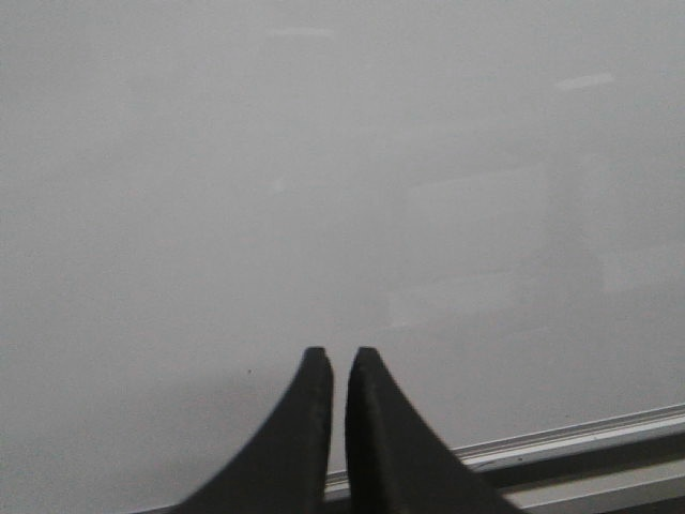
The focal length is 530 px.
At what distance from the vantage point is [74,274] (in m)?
0.277

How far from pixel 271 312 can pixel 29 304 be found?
12.6 cm

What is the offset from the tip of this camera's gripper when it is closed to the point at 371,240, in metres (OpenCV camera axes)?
(0.016, -0.030, 0.164)

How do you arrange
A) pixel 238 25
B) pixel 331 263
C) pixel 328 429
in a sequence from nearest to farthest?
pixel 328 429, pixel 238 25, pixel 331 263

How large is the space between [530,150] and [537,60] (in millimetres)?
43

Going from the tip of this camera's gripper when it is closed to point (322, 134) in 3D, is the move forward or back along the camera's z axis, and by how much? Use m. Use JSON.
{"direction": "forward", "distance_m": 0.143}

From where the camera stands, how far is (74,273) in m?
0.277

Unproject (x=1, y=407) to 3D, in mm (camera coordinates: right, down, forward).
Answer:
(-191, 96, 298)

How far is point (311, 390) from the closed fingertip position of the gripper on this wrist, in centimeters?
2.6

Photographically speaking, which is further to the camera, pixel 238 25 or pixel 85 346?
pixel 85 346

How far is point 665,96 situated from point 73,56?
0.282 metres

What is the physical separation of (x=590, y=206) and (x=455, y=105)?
9.2 centimetres

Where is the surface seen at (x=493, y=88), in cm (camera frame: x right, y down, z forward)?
(7.3, -7.1, 25.7)

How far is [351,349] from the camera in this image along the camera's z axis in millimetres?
305

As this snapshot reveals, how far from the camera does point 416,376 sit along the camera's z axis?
1.024 ft

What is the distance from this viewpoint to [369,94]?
0.254 meters

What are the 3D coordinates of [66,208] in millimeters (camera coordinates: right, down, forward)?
(-137, -14, 265)

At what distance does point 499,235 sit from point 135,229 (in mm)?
190

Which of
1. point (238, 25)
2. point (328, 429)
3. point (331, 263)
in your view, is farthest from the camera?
point (331, 263)

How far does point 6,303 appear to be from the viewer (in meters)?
0.279

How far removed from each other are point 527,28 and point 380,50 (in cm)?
6.9

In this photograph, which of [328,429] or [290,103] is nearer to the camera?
[328,429]

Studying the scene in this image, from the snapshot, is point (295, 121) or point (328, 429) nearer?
point (328, 429)

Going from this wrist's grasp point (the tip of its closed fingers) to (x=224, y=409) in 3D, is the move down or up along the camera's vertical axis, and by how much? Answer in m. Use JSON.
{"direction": "down", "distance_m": 0.070}

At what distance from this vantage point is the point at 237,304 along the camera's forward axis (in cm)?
29.0

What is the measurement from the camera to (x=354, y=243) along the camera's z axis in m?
0.281

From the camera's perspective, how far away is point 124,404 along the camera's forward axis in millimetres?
305
